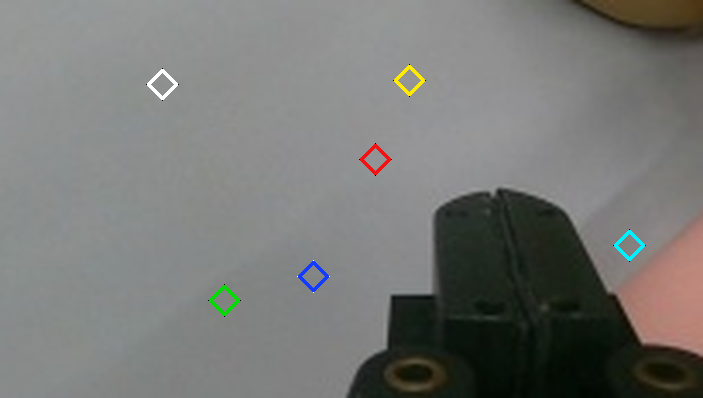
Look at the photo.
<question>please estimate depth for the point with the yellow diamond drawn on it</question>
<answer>6.4 inches.</answer>
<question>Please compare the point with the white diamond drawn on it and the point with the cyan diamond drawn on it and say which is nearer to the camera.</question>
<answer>The point with the cyan diamond drawn on it.</answer>
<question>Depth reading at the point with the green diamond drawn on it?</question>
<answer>5.5 inches.</answer>
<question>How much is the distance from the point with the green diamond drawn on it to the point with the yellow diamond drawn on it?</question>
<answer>2.4 inches.</answer>
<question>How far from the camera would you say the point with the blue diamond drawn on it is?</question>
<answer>5.6 inches.</answer>
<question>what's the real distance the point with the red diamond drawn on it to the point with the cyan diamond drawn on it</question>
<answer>2.1 inches.</answer>
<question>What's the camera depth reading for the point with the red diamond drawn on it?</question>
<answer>6.0 inches.</answer>
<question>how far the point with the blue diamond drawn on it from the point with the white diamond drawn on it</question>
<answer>2.3 inches.</answer>
